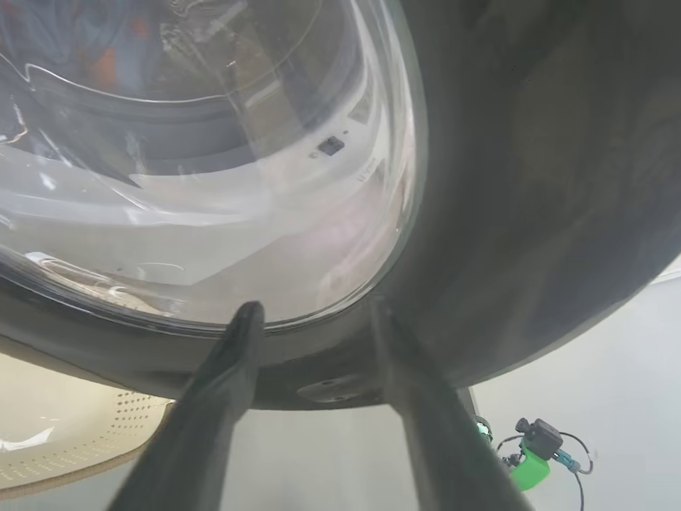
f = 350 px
| the point at column 97, row 442–the point at column 101, row 411 distance (cm) | 4.2 |
| Euclidean distance the point at column 21, row 407 to the point at column 114, row 448 (cm) | 13.1 |
| the point at column 101, row 411 depth estimate (cm) | 49.4 |
| line length the point at column 15, row 402 to the point at column 66, row 399 (cm) | 5.9 |
| lens-to-point at column 15, row 402 distance (cm) | 42.5 |
